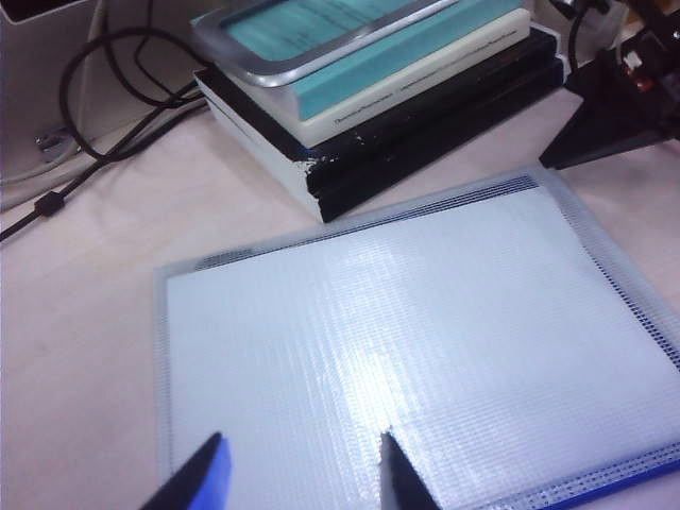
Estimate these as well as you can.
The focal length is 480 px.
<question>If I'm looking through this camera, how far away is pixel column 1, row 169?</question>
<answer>48.1 cm</answer>
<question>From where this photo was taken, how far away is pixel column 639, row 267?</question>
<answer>33.6 cm</answer>
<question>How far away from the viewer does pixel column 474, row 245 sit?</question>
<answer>36.4 cm</answer>
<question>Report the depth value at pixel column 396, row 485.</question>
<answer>8.3 cm</answer>
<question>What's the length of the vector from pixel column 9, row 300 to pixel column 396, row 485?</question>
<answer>40.5 cm</answer>
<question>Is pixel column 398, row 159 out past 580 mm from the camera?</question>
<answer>no</answer>
